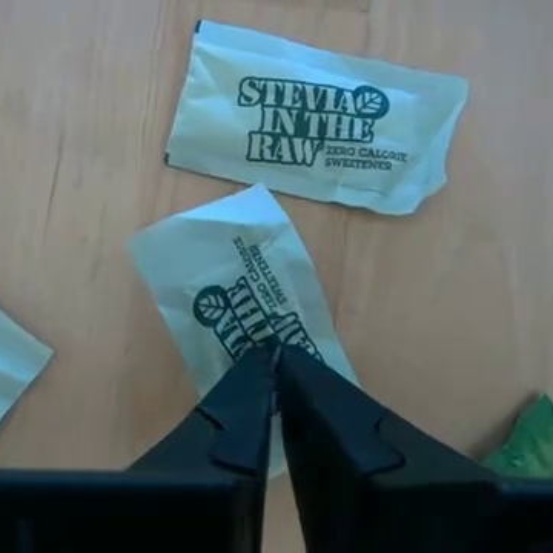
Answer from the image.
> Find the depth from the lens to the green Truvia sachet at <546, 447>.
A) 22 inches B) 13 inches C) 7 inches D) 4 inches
D
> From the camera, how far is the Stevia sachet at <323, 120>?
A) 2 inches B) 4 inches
B
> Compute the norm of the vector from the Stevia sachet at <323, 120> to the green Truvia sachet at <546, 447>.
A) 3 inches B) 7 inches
A
